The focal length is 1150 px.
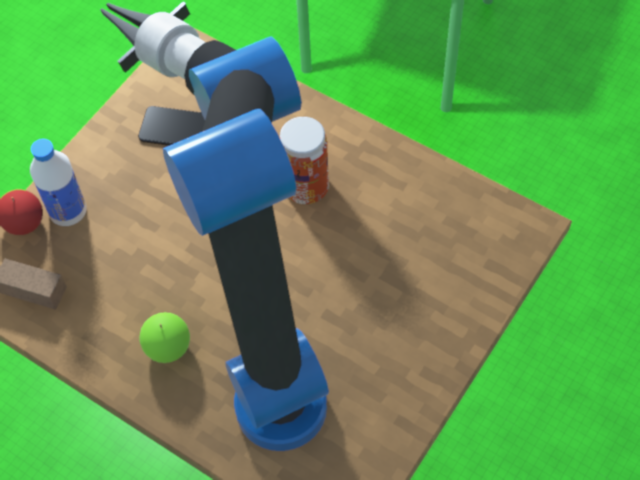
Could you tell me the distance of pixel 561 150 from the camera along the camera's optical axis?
9.370 ft

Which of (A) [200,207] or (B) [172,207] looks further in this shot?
(B) [172,207]

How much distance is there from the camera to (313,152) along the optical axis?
1644mm

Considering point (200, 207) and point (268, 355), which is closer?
point (200, 207)

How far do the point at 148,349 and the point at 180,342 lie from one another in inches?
1.77

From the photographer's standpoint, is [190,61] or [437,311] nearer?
[190,61]

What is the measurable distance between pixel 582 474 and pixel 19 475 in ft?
3.943

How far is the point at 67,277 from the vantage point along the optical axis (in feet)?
5.597

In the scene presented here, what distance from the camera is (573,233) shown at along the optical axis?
2.736m

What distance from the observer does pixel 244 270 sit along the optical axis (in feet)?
4.069

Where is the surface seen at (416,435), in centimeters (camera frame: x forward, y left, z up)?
(156.7, -13.1, -26.6)

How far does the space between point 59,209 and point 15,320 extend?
0.575 ft

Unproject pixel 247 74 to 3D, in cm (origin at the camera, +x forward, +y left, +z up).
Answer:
(131.8, 8.3, 18.9)

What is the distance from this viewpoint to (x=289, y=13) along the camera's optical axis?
3104mm

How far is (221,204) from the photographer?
1.121 metres

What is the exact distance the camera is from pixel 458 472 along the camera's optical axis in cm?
245.0

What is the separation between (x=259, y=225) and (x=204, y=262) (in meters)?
0.534

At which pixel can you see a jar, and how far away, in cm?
(307, 158), 165.2 cm
